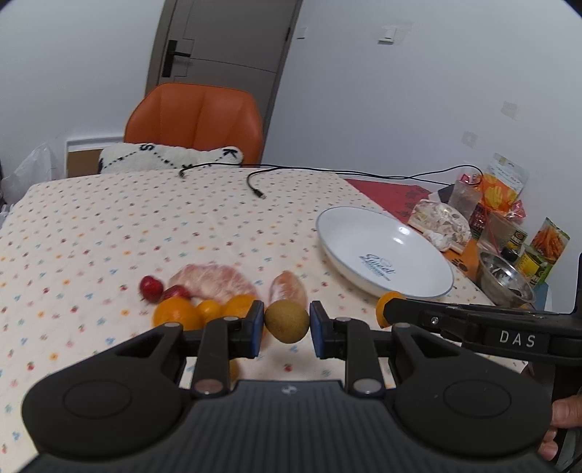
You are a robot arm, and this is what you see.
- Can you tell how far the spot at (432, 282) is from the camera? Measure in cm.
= 33.1
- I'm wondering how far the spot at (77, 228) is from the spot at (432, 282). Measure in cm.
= 47.5
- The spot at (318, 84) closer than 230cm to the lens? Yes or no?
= Yes.
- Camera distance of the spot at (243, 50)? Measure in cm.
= 136.6
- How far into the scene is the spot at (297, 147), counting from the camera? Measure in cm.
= 155.7
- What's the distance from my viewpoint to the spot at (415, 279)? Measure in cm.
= 34.9
